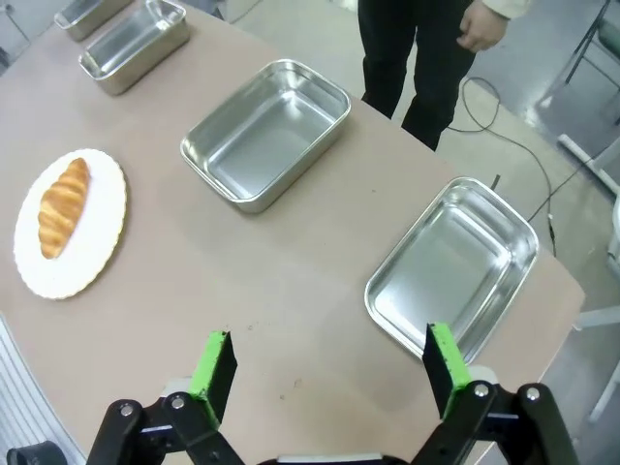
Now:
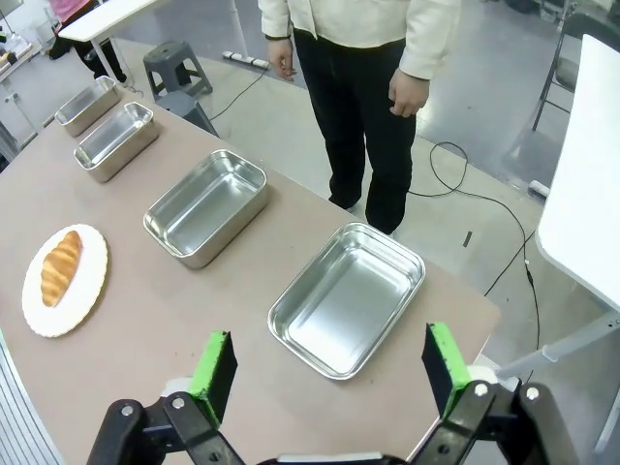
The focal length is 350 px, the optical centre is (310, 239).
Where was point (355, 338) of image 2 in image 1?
[450, 315]
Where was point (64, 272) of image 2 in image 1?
[68, 214]
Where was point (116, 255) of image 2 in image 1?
[138, 189]
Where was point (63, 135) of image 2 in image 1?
[64, 40]
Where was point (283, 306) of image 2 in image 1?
[378, 276]
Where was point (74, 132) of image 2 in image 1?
[77, 36]
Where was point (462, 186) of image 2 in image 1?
[493, 126]
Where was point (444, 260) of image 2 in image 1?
hidden
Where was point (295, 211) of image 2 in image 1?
[378, 149]
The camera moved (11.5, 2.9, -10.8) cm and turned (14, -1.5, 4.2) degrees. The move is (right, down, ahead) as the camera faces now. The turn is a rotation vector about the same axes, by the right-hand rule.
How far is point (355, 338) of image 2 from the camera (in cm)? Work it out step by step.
Match in image 1: (450, 315)
Lens distortion: too large to triangulate
Depth by eye ≈ 43.4 cm
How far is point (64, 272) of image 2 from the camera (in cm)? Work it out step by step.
Match in image 1: (68, 214)
Lens distortion: too large to triangulate
Depth by eye ≈ 50.2 cm
